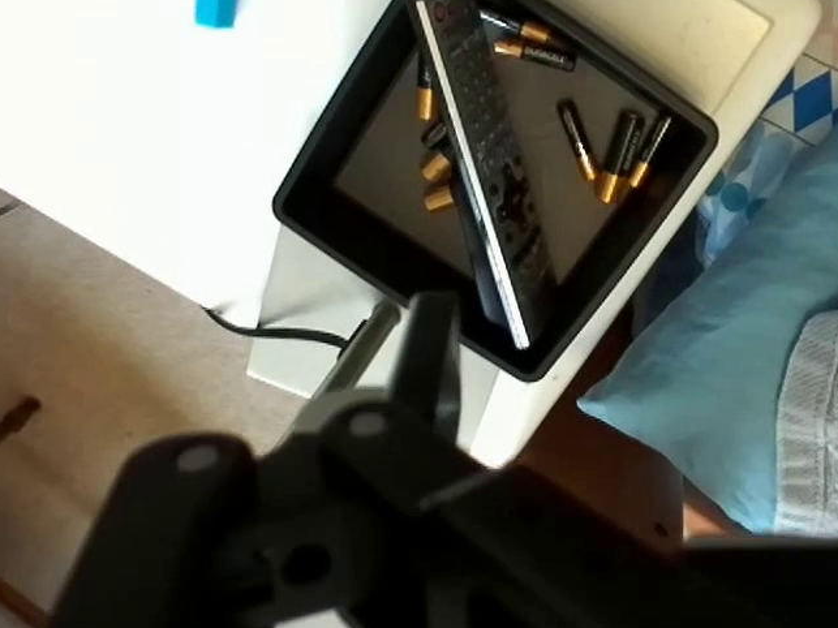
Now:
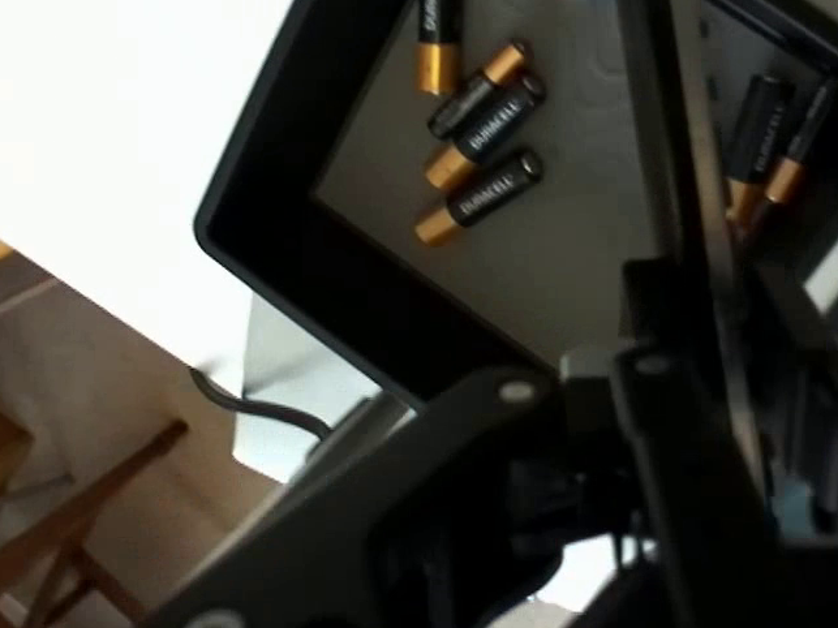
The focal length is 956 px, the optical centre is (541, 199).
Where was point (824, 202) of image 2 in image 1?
[662, 188]
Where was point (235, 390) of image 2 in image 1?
[248, 323]
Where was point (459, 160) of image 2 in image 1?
[443, 162]
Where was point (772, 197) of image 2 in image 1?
[633, 184]
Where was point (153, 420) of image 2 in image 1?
[2, 398]
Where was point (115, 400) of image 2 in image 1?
out of view
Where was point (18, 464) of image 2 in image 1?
out of view
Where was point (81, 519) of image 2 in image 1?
out of view
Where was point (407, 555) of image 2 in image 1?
on the gripper
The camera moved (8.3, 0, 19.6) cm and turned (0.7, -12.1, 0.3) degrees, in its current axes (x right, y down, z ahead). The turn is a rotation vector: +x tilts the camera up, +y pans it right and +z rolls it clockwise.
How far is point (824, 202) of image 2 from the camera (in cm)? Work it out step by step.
Match in image 1: (662, 188)
Lens distortion: small
With the camera's turn undone = (662, 188) rotated by (-0.7, 12.1, -0.3) degrees = (876, 198)
Disparity in x = 876 - 824 = 52 px
Pixels from centre = 876 - 541 = 335 px
Depth = (focal length * move right - pixels from centre * move ahead) / disparity = (956 * 8.3 - 335 * 19.6) / 52 = (7934.8 - 6566) / 52 = 1368.8 / 52 = 26.3 cm
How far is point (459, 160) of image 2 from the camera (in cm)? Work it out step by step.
Match in image 1: (443, 162)
Lens distortion: small
With the camera's turn undone = (443, 162) rotated by (-0.7, 12.1, -0.3) degrees = (645, 174)
Disparity in x = 645 - 459 = 186 px
Pixels from centre = 645 - 541 = 104 px
Depth = (focal length * move right - pixels from centre * move ahead) / disparity = (956 * 8.3 - 104 * 19.6) / 186 = (7934.8 - 2038.4) / 186 = 5896.4 / 186 = 31.7 cm
